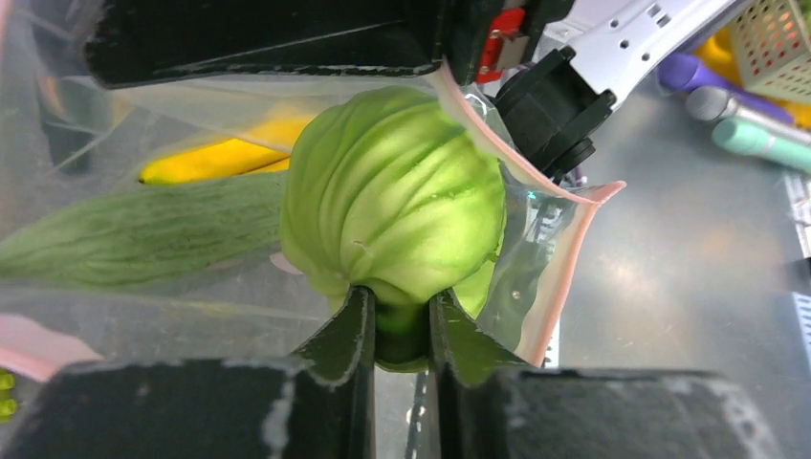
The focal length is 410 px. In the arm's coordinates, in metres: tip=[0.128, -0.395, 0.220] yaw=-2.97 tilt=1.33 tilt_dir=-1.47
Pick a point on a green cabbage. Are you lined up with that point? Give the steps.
Green cabbage: pixel (396, 214)
Going straight down, the gripper lands at: (406, 282)
Offset right in the image ≈ -0.012 m
Offset up in the image ≈ 0.006 m
Image right, in the arm's axes = (cos(yaw), sin(yaw)) = (cos(-2.97), sin(-2.97)) = (-0.985, -0.171)
Image up, in the arm's axes = (-sin(yaw), cos(yaw)) = (0.171, -0.985)
Move = offset right × image right + offset up × image up = -0.012 × (-0.985, -0.171) + 0.006 × (0.171, -0.985) = (0.013, -0.004) m
New position = tip + move = (0.128, -0.395) + (0.013, -0.004) = (0.141, -0.399) m
Distance to move = √(0.013² + (-0.004)²) = 0.014 m
Lined up (within 0.02 m)? 0.014 < 0.02, so yes
